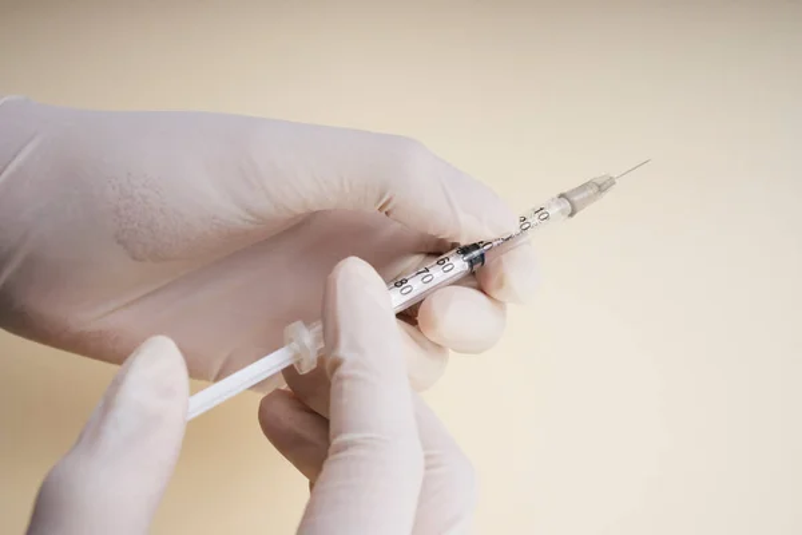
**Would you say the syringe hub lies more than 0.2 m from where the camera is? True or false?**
true

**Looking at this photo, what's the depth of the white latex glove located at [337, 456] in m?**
0.248 m, roughly.

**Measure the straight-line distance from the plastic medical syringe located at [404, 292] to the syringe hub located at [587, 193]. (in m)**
I'd say 0.054 m.

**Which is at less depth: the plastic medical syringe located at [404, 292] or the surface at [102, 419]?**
The surface at [102, 419] is nearer the lens.

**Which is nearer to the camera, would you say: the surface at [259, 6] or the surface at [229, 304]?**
The surface at [229, 304] is nearer.

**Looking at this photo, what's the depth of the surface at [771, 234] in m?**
0.344 m from the camera.

